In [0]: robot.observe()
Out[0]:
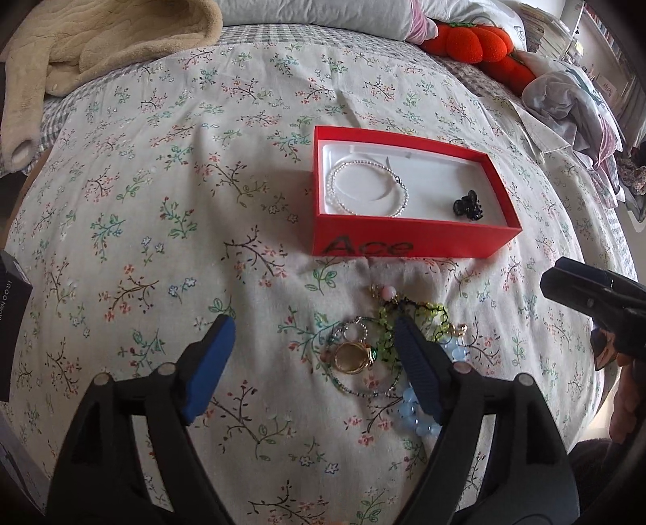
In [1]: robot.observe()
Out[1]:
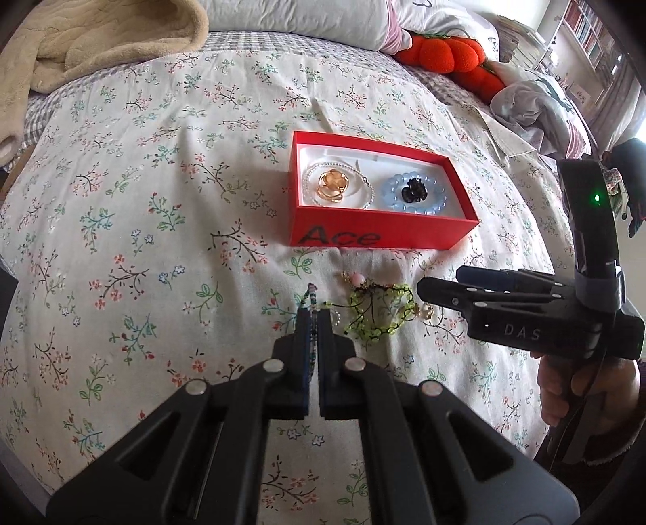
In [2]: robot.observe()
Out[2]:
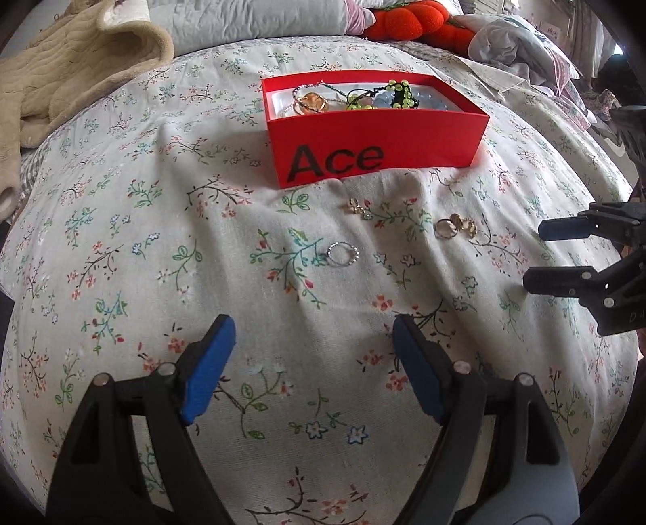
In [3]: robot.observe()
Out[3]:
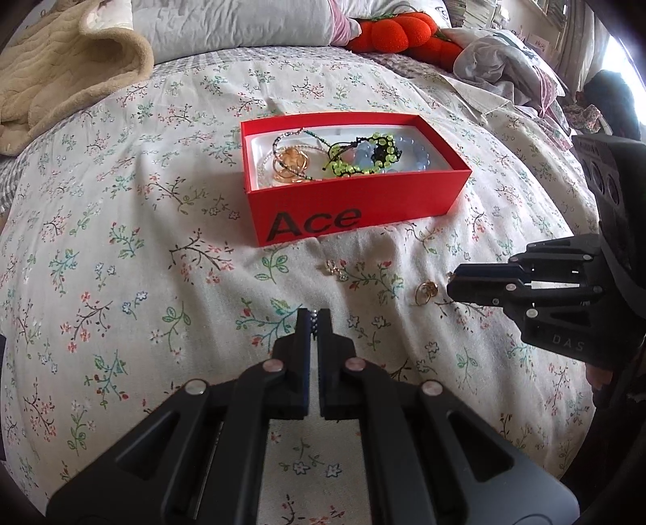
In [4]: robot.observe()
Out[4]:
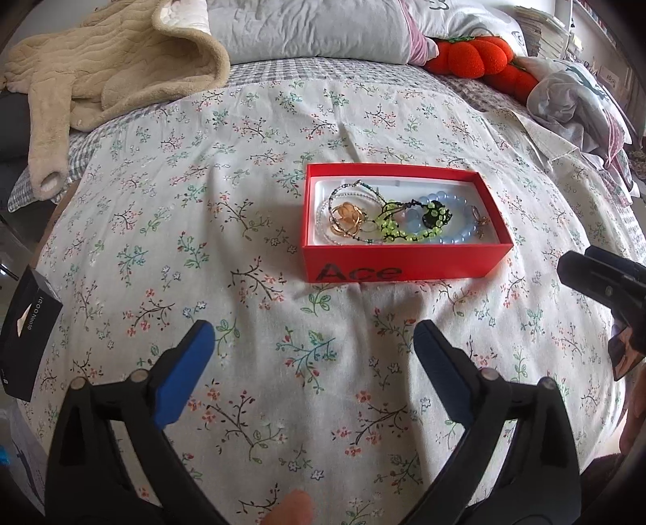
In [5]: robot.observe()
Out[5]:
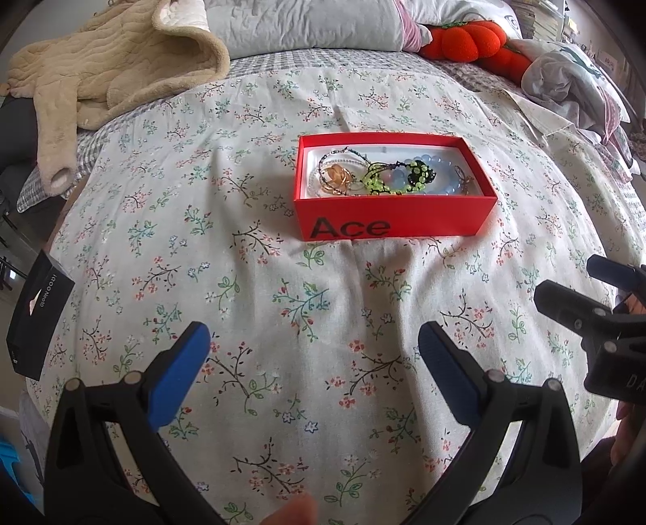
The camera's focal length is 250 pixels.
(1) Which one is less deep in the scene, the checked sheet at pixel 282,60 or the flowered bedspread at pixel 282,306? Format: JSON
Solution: {"answer": "flowered bedspread"}
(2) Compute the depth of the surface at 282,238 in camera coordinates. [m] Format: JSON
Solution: {"answer_m": 0.237}
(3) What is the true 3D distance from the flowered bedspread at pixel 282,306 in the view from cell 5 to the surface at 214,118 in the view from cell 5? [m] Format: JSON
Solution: {"answer_m": 0.387}
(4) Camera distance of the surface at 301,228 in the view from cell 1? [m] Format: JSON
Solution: {"answer_m": 0.195}
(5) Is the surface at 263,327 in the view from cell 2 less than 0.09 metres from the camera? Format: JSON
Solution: {"answer": false}
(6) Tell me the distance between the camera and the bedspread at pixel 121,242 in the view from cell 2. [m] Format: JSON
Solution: {"answer_m": 0.145}
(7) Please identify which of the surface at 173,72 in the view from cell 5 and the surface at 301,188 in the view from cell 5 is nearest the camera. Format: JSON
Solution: {"answer": "surface at 301,188 in the view from cell 5"}
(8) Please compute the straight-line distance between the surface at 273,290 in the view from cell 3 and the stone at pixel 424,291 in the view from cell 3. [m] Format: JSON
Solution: {"answer_m": 0.107}
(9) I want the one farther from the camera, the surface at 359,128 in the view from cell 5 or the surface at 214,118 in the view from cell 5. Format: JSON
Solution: {"answer": "surface at 214,118 in the view from cell 5"}
